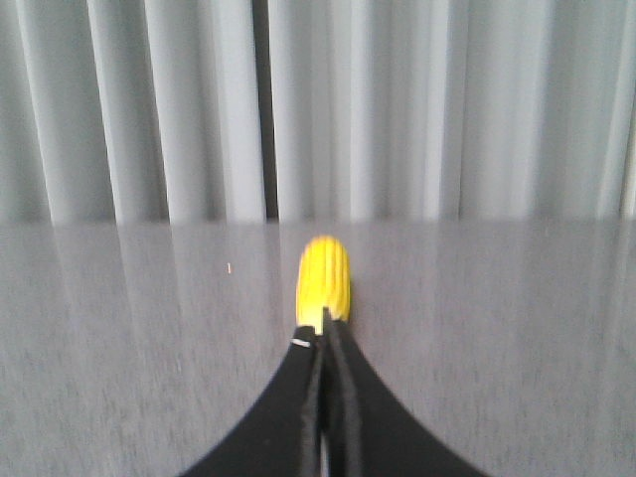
(1) how much distance between gripper fingers and the corn
Tell me briefly.
Solution: Something like 0.29 m.
